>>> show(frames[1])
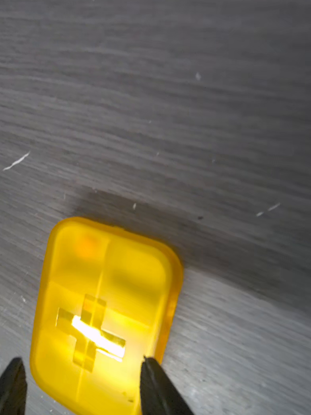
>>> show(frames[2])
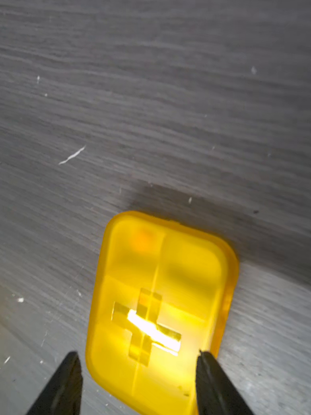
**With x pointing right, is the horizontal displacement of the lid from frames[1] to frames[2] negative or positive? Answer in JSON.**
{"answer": "positive"}

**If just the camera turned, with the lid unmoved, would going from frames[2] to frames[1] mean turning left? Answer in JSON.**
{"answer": "no"}

